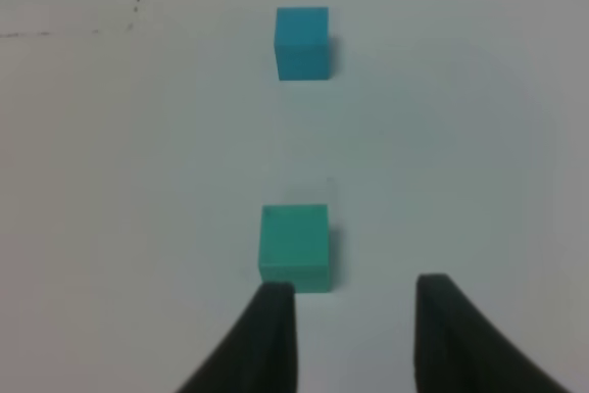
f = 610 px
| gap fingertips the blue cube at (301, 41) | 0.353 m |
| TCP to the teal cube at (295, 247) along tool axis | 0.207 m |
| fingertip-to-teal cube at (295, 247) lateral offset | 0.021 m to the left |
